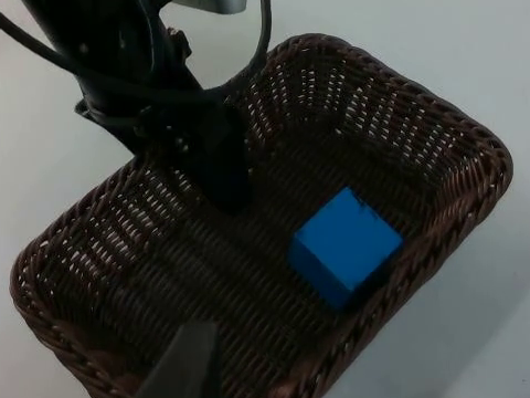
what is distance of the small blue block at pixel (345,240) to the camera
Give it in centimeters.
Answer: roughly 41.5 cm
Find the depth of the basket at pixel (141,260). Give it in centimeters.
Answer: roughly 47.0 cm
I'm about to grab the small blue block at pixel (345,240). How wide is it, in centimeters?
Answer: roughly 6.3 cm
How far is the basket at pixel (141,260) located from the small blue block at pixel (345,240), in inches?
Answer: roughly 5.7 in
